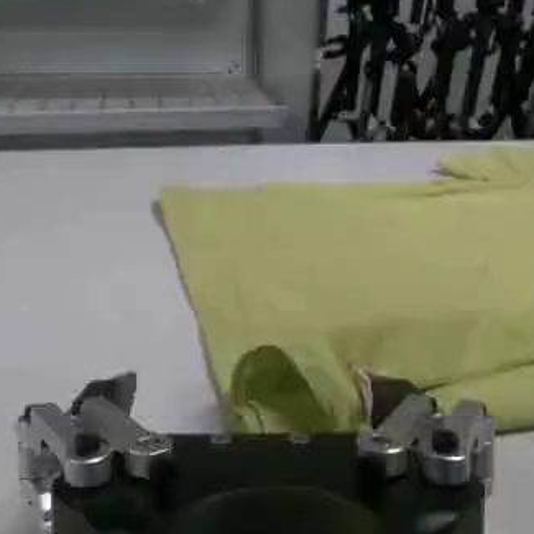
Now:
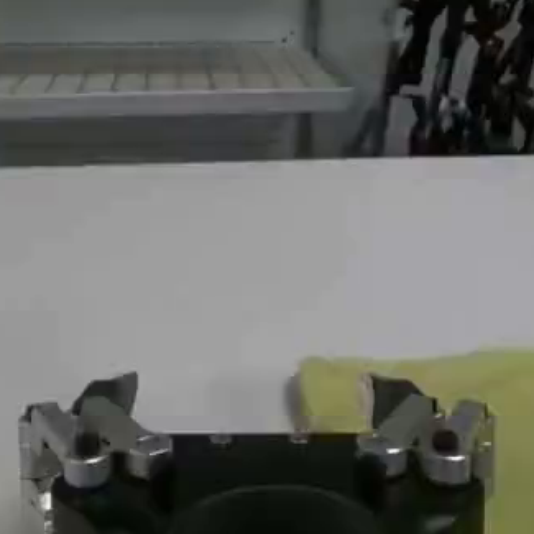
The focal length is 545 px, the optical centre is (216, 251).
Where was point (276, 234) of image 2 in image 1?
[197, 191]
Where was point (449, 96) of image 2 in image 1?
[377, 117]
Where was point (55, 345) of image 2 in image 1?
[5, 257]
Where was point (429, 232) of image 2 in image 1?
[324, 189]
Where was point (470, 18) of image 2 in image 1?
[391, 48]
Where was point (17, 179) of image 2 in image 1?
out of view
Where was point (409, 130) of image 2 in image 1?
hidden
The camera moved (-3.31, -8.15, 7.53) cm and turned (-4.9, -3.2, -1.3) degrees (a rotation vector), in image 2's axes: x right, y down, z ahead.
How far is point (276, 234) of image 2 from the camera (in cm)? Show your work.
Match in image 1: (197, 191)
Lens distortion: small
Without the rotation = (197, 191) rotated by (4.9, 3.2, 1.3) degrees = (229, 143)
Shift in y = 143 − 234 = -91 px
Pixels from centre = 143 − 251 = -108 px
Depth = (focal length × move down − pixels from centre × move ahead) ÷ shift = (545 × (-8.15) − (-108) × 7.53) ÷ (-91) = (-4441.75 − (-813.24)) ÷ (-91) = -3628.51 ÷ (-91) = 39.9 cm
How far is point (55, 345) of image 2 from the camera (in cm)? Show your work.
Match in image 1: (5, 257)
Lens distortion: small
Without the rotation = (5, 257) rotated by (4.9, 3.2, 1.3) degrees = (39, 206)
Shift in y = 206 − 345 = -139 px
Pixels from centre = 206 − 251 = -45 px
Depth = (focal length × move down − pixels from centre × move ahead) ÷ shift = (545 × (-8.15) − (-45) × 7.53) ÷ (-139) = (-4441.75 − (-338.85)) ÷ (-139) = -4102.9 ÷ (-139) = 29.5 cm
